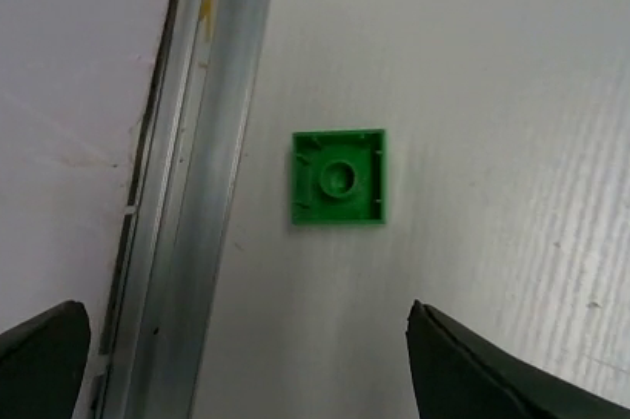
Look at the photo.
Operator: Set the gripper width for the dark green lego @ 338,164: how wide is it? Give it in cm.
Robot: 3.1cm.
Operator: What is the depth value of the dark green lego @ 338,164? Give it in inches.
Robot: 8.1in.
